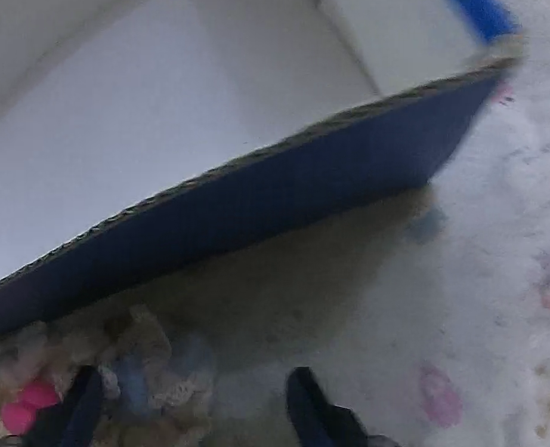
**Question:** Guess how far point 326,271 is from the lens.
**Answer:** 16.2 cm

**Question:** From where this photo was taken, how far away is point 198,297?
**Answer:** 17.8 cm

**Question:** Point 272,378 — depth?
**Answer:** 15.4 cm

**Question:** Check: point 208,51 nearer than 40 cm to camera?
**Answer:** yes

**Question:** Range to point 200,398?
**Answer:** 12.6 cm

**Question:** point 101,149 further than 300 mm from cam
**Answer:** no

